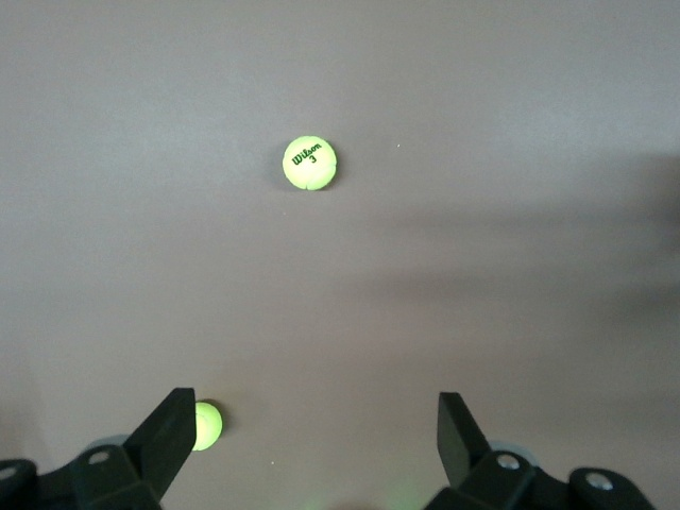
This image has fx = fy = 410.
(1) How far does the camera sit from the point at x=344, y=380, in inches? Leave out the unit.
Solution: 24.8
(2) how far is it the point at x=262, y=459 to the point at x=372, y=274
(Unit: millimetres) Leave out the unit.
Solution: 350
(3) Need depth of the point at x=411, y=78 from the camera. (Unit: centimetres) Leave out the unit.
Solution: 54.3
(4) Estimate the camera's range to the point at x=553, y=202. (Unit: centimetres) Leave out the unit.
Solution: 58.0
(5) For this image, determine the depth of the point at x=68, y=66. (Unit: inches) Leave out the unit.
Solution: 21.1
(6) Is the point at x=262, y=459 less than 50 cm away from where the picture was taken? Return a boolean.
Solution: False
